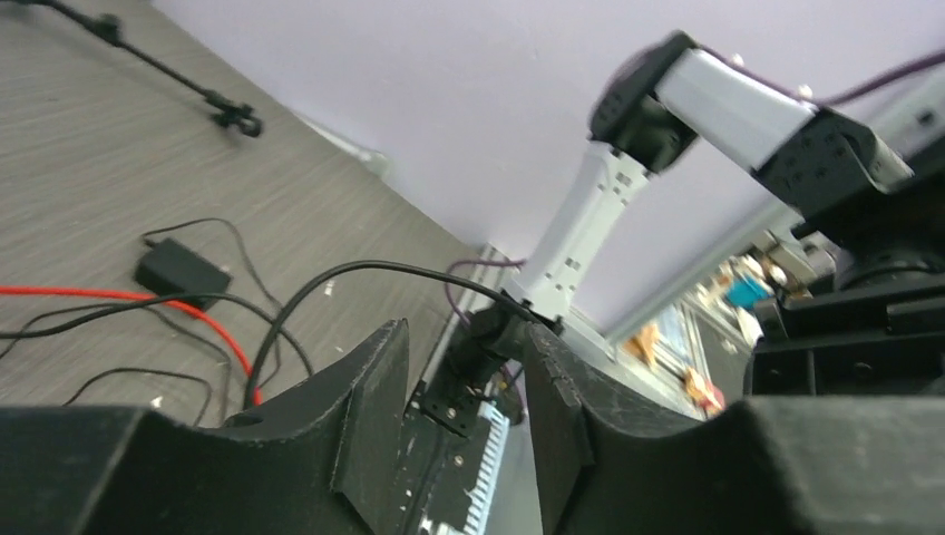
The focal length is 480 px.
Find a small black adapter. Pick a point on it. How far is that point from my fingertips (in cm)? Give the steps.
Where the fingertips would meet: pixel (464, 328), depth ≈ 14.9 cm
Small black adapter: pixel (172, 272), depth ≈ 44.9 cm
Ahead = object depth - fingertip depth = 44.9 - 14.9 = 30.0 cm
Right of the fingertips ≈ -27.9 cm
Down from the fingertips ≈ -1.6 cm
Distance = √(ahead² + right² + down²) = √(30.0² + (-27.9)² + (-1.6)²) = 41.0 cm
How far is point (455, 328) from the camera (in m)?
0.684
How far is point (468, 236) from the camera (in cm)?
89.2
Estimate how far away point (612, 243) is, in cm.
82.7
